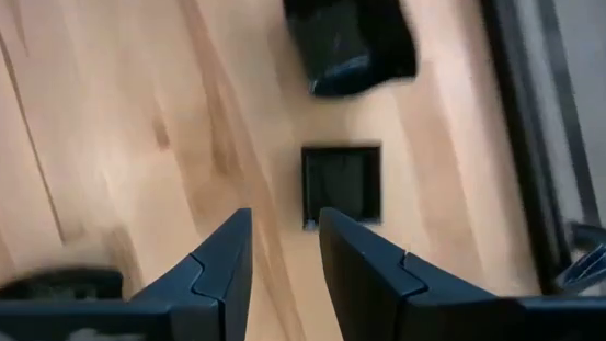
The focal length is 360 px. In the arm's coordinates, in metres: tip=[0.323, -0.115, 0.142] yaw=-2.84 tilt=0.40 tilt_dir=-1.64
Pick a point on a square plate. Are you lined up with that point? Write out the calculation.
Square plate: at (342, 183)
Spot straight below the gripper: (243, 194)
Gap right in the image ≈ 0.074 m
Gap up in the image ≈ 0.007 m
Image right, in the arm's axes = (cos(yaw), sin(yaw)) = (cos(-2.84), sin(-2.84)) = (-0.955, -0.297)
Image up, in the arm's axes = (-sin(yaw), cos(yaw)) = (0.297, -0.955)
Move = gap right * image right + gap up * image up = 0.074 * (-0.955, -0.297) + 0.007 * (0.297, -0.955) = (-0.069, -0.029) m
New position = tip + move = (0.323, -0.115) + (-0.069, -0.029) = (0.254, -0.144) m
Length of the move = sqrt((-0.069)^2 + (-0.029)^2) = 0.075 m
Lined up (within 0.02 m)? 0.075 >= 0.02, so no
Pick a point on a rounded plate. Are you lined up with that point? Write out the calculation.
Rounded plate: at (351, 32)
Spot straight below the gripper: (243, 194)
Gap right in the image ≈ 0.082 m
Gap up in the image ≈ 0.121 m
Image right, in the arm's axes = (cos(yaw), sin(yaw)) = (cos(-2.84), sin(-2.84)) = (-0.955, -0.297)
Image up, in the arm's axes = (-sin(yaw), cos(yaw)) = (0.297, -0.955)
Move = gap right * image right + gap up * image up = 0.082 * (-0.955, -0.297) + 0.121 * (0.297, -0.955) = (-0.042, -0.140) m
New position = tip + move = (0.323, -0.115) + (-0.042, -0.140) = (0.281, -0.255) m
Length of the move = sqrt((-0.042)^2 + (-0.140)^2) = 0.146 m
Lined up (within 0.02 m)? 0.146 >= 0.02, so no
